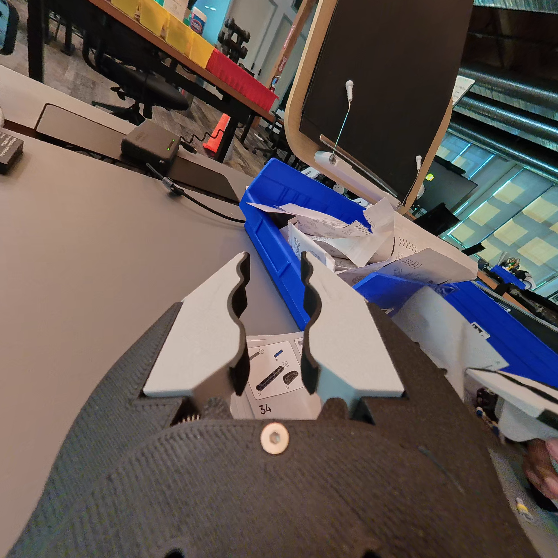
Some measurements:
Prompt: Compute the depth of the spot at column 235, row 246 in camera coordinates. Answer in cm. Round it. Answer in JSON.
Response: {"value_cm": 30}

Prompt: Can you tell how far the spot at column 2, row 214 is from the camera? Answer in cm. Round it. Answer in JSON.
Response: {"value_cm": 17}

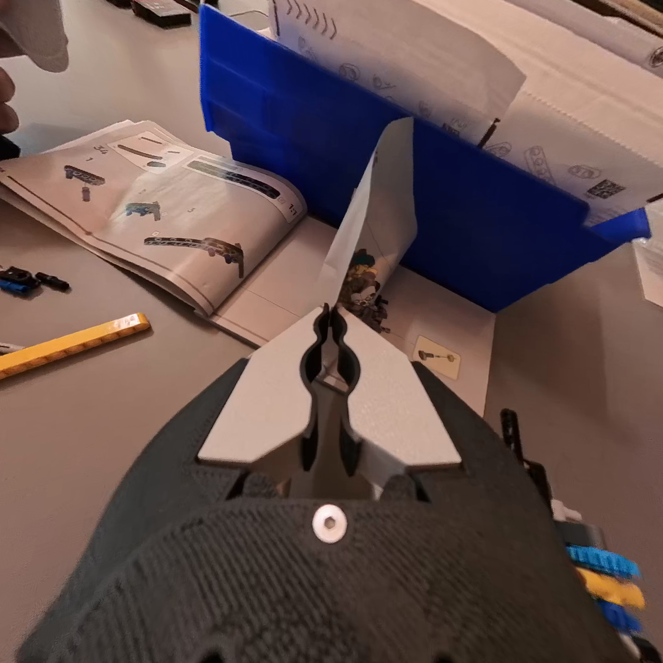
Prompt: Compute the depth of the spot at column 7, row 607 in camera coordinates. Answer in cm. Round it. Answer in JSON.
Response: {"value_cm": 10}

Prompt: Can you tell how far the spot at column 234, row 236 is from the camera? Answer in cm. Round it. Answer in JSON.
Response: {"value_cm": 19}

